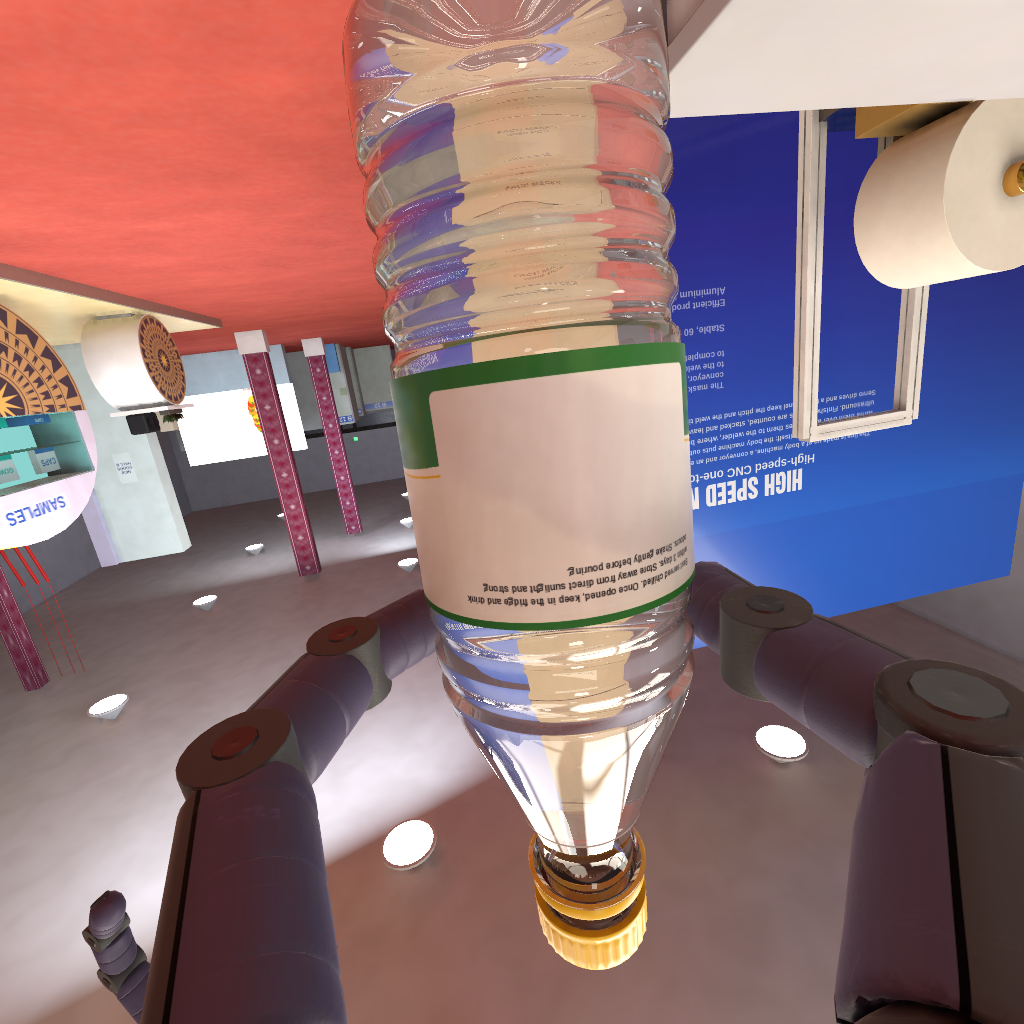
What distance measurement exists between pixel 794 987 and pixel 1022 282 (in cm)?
423.9

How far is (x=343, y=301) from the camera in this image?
685.8 cm

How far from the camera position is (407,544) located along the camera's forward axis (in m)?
11.042

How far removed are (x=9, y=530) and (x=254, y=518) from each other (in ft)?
41.394

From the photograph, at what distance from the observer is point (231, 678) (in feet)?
21.558

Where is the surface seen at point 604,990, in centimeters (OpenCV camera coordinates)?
(51.3, 265.2, 282.8)

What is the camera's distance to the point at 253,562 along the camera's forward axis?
11.211 m

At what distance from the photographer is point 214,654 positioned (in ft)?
23.850

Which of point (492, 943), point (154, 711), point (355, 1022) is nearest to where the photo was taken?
point (355, 1022)

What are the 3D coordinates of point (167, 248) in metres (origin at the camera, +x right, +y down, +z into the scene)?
(-2.491, -1.905, 3.690)

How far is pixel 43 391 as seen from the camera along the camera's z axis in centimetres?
413.9

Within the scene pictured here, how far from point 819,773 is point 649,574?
5.036 m

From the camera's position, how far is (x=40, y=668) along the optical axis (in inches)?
268.11

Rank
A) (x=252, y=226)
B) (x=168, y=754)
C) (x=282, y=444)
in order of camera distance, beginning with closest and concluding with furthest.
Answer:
(x=252, y=226) < (x=168, y=754) < (x=282, y=444)

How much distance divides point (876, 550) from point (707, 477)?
1.382m

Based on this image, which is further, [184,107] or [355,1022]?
[355,1022]

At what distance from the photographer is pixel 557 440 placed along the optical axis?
0.087m

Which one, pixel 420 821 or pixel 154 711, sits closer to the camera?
pixel 420 821

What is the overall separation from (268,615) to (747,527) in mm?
7701

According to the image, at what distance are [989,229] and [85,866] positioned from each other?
20.901 ft

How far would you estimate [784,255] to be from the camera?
8.996 ft

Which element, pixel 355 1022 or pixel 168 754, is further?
pixel 168 754

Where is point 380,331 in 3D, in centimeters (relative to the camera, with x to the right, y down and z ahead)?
(-291.0, -399.4, 1129.1)
